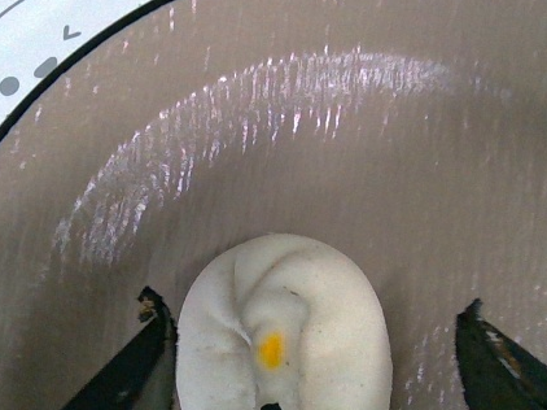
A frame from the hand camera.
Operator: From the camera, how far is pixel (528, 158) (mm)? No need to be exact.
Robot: 133
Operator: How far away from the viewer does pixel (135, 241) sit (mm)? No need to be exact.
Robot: 151
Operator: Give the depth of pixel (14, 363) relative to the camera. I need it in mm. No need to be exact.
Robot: 132
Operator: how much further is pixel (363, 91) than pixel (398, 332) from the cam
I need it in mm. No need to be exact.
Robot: 21
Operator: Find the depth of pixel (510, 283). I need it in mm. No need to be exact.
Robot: 127
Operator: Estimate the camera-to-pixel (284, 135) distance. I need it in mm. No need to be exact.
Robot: 154
